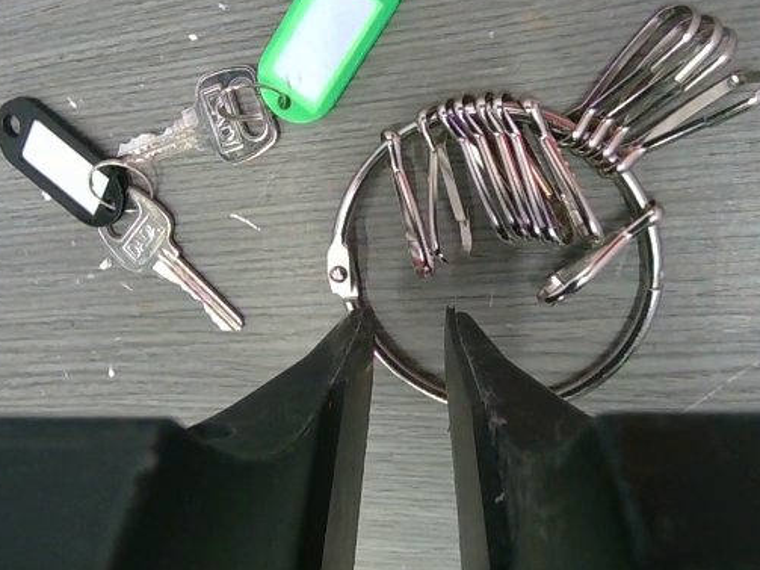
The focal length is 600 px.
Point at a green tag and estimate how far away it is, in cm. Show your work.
Position in the image: (342, 8)
Edge pixels: (291, 6), (368, 51)
Size in the image = sqrt((368 - 291)**2 + (51 - 6)**2) = 89 px
True size ~ 2.2 cm
Distance = focal length * true size / size in the image = 600 * 2.2 / 89 = 14.8 cm
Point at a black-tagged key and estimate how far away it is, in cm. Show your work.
Position in the image: (40, 144)
Edge pixels: (0, 110), (121, 213)
Size in the image = sqrt((121 - 0)**2 + (213 - 110)**2) = 159 px
True size ~ 4.8 cm
Distance = focal length * true size / size in the image = 600 * 4.8 / 159 = 18.1 cm
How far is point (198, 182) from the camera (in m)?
0.168
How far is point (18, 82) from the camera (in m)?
0.173
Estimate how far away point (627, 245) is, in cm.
14.5
